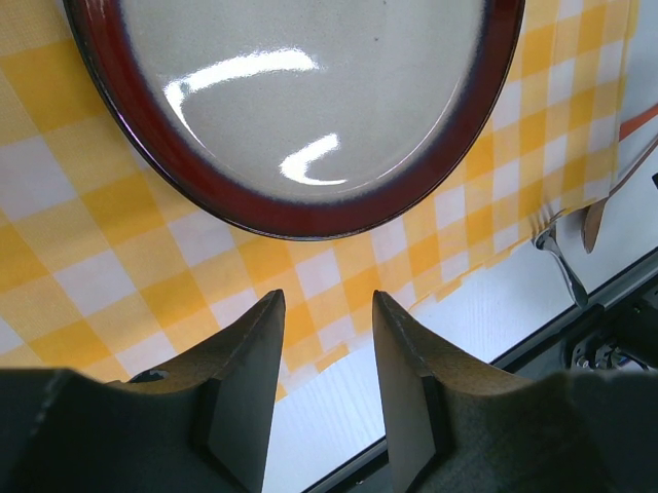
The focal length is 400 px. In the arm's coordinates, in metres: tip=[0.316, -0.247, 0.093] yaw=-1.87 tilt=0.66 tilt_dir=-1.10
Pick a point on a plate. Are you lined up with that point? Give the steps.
Plate: pixel (304, 118)
Going straight down, the gripper lands at: (259, 233)
Error right in the image ≈ 0.022 m
Error up in the image ≈ 0.056 m
Image right, in the arm's axes = (cos(yaw), sin(yaw)) = (cos(-1.87), sin(-1.87)) = (-0.295, -0.956)
Image up, in the arm's axes = (-sin(yaw), cos(yaw)) = (0.956, -0.295)
Move = error right × image right + error up × image up = 0.022 × (-0.295, -0.956) + 0.056 × (0.956, -0.295) = (0.047, -0.038) m
Target = tip + move = (0.316, -0.247) + (0.047, -0.038) = (0.363, -0.285) m
Distance to move = √(0.047² + (-0.038)²) = 0.060 m
Lined up (within 0.02 m)? 0.060 ≥ 0.02, so no
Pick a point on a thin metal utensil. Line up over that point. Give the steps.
Thin metal utensil: pixel (545, 223)
Going straight down, the gripper lands at: (259, 233)
Error right in the image ≈ 0.236 m
Error up in the image ≈ -0.038 m, ignoring height (the point only appears above the landing spot because of the viewpoint)
Image right, in the arm's axes = (cos(yaw), sin(yaw)) = (cos(-1.87), sin(-1.87)) = (-0.295, -0.956)
Image up, in the arm's axes = (-sin(yaw), cos(yaw)) = (0.956, -0.295)
Move = error right × image right + error up × image up = 0.236 × (-0.295, -0.956) + (-0.038) × (0.956, -0.295) = (-0.106, -0.214) m
Target = tip + move = (0.316, -0.247) + (-0.106, -0.214) = (0.210, -0.461) m
Distance to move = √((-0.106)² + (-0.214)²) = 0.239 m
Lined up before the move (within 0.02 m)? 0.239 ≥ 0.02, so no
